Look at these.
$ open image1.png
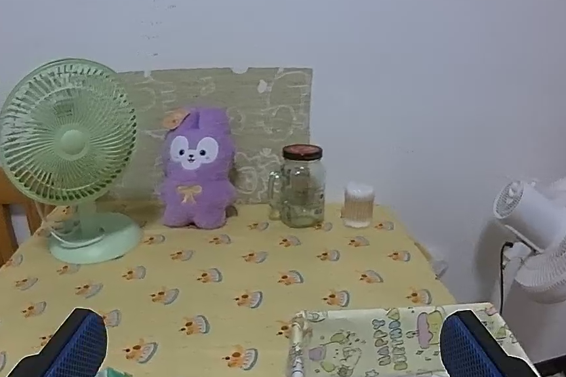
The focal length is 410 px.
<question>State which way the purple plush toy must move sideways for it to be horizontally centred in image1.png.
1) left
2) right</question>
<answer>2</answer>
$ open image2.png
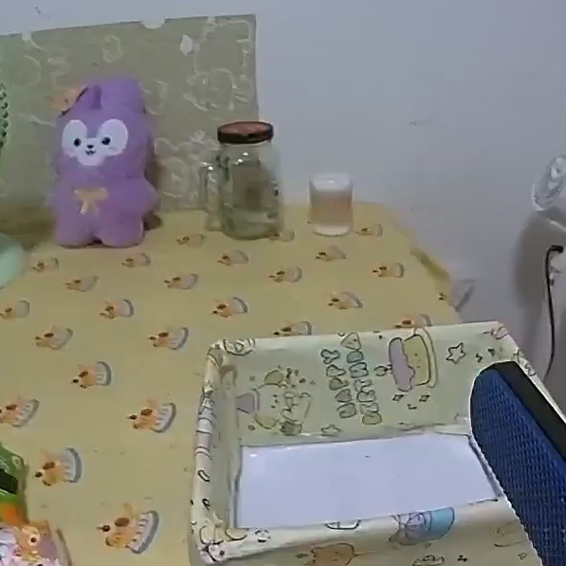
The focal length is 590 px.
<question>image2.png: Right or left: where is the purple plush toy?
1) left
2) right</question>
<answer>1</answer>
